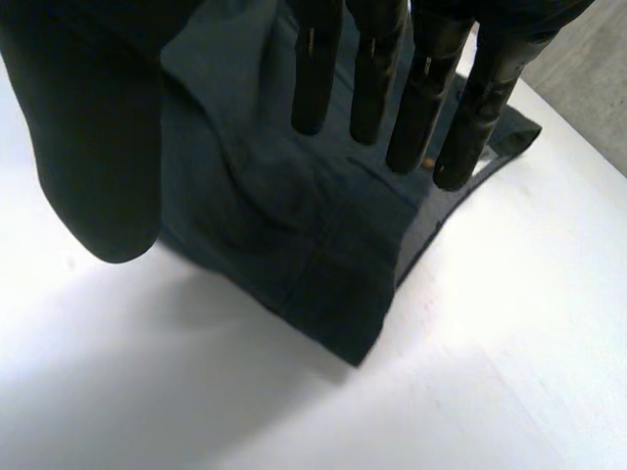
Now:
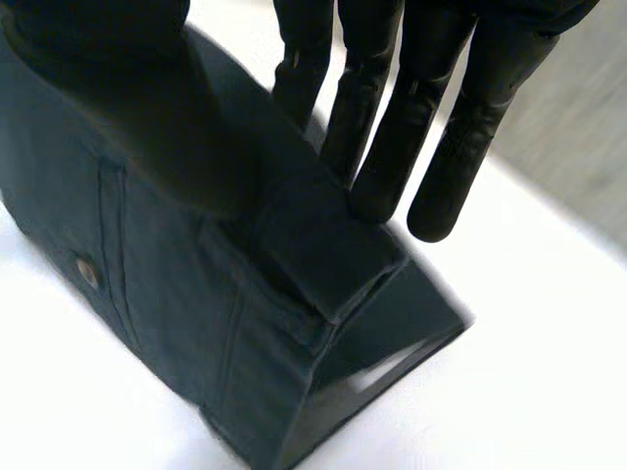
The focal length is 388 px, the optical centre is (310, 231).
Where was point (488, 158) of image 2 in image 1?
[550, 109]
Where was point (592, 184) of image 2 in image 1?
out of view
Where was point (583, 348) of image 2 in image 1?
out of view
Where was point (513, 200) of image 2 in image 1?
[572, 153]
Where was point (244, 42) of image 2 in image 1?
out of view
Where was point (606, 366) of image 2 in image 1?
out of view
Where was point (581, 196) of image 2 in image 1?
out of view
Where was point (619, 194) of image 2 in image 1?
out of view
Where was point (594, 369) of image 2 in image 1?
out of view
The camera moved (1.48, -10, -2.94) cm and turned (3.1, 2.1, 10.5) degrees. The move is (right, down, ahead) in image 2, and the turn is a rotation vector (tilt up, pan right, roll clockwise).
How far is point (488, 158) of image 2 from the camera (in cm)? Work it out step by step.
Same point in image 1: (550, 109)
Lens distortion: small
With the camera's turn undone = (550, 109) rotated by (-3.1, -2.1, -10.5) degrees = (504, 95)
Shift in y = 95 - 158 = -63 px
Pixels from centre = 95 - 231 = -136 px
Depth = (focal length * move down - pixels from centre * move ahead) / shift = (388 * (-10) - (-136) * (-2.94)) / (-63) = (-3880 - 399.84) / (-63) = -4279.84 / (-63) = 67.9 cm
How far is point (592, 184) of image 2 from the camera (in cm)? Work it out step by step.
Same point in image 1: out of view, so can't triangulate
Estimated depth: about 60.2 cm
